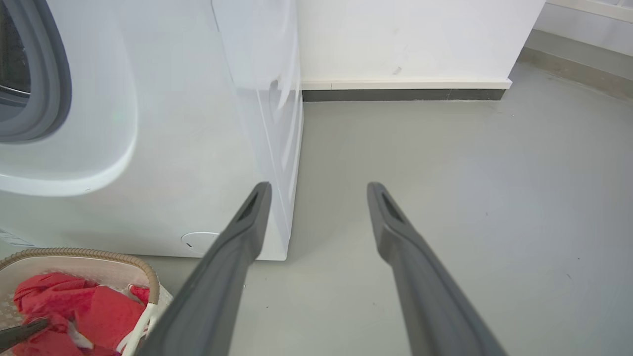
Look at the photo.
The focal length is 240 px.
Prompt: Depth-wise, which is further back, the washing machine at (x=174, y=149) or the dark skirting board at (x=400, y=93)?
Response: Looking at the washing machine at (x=174, y=149) and the dark skirting board at (x=400, y=93), the one further back is the dark skirting board.

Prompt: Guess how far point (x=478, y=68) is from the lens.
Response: The camera depth at point (x=478, y=68) is 0.746 m.

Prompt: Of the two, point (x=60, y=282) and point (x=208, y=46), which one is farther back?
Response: Of the pair point (x=60, y=282) and point (x=208, y=46), the one farther out is point (x=60, y=282).

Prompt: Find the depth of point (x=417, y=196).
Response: The camera is separated from point (x=417, y=196) by 0.579 m.

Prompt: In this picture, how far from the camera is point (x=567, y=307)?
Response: From where the picture was taken, point (x=567, y=307) is about 0.403 m away.

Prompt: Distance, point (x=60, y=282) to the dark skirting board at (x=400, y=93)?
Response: Taking depth into account, point (x=60, y=282) and the dark skirting board at (x=400, y=93) are 0.946 m apart.

